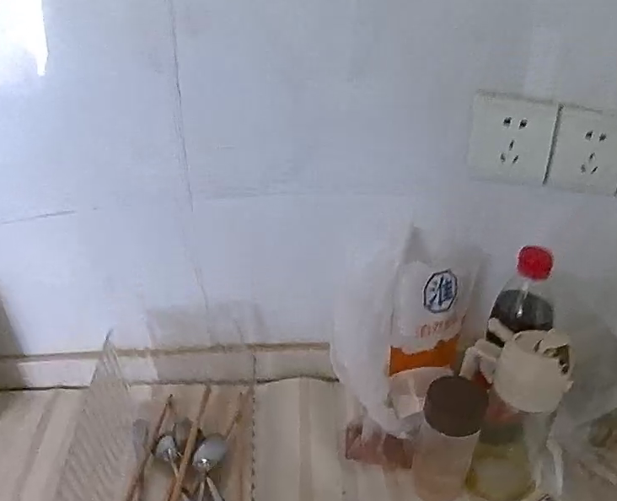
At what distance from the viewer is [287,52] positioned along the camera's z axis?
1.309ft

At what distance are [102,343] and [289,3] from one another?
0.394m

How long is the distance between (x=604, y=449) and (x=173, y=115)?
494 mm

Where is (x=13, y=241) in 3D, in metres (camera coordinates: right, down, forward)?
(-0.300, -0.027, 0.470)

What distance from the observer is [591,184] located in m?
0.445

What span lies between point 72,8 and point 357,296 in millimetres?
359

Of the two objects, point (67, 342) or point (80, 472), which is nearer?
point (80, 472)

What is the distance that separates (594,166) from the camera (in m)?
0.436

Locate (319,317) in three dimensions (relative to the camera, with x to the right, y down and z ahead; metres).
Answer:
(0.011, 0.068, 0.524)

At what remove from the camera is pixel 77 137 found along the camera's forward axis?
16.70 inches

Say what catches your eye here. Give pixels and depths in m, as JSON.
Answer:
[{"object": "chopsticks", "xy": [187, 455], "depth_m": 0.438}]

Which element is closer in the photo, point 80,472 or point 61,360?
point 80,472

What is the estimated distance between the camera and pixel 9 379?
54.3cm

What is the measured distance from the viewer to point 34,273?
48.9 cm

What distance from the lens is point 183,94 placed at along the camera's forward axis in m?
0.413

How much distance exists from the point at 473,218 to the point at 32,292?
0.454m

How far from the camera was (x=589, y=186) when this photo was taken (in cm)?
44.7
